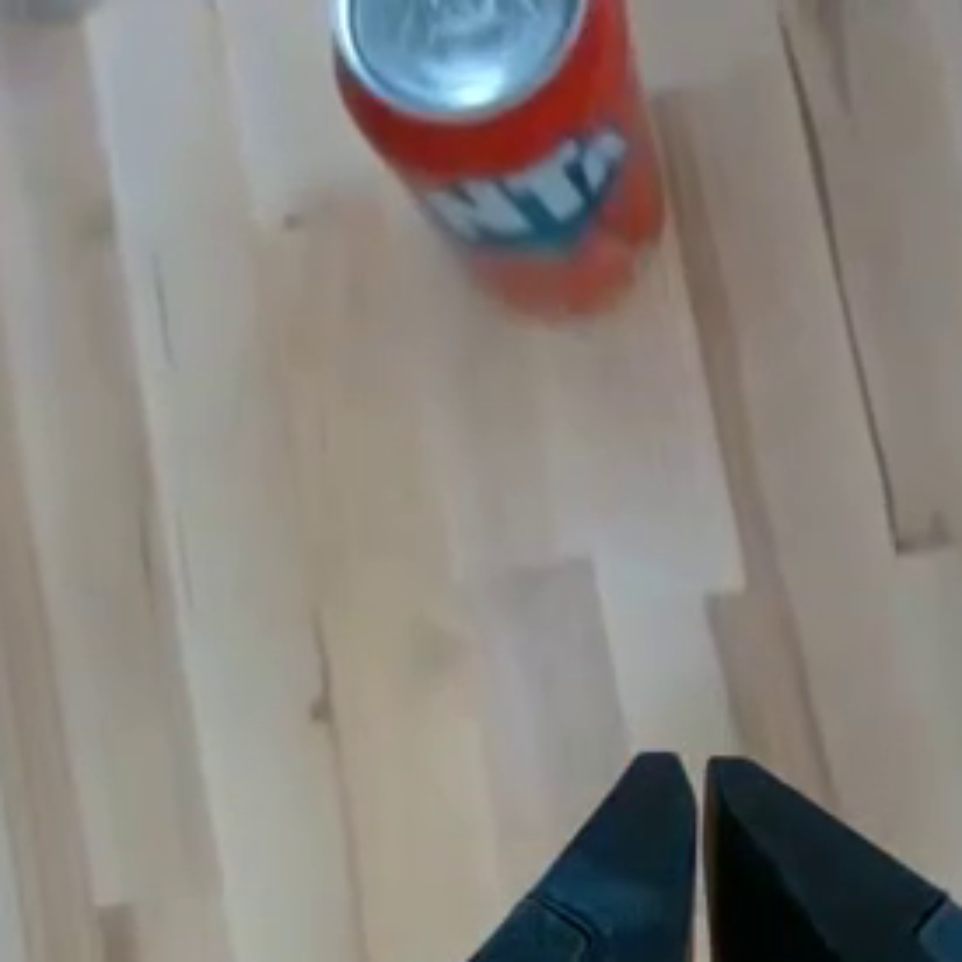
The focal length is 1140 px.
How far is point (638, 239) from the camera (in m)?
0.321
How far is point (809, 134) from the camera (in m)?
0.340
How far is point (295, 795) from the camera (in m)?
0.353
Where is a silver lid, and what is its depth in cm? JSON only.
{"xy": [456, 57], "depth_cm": 22.8}
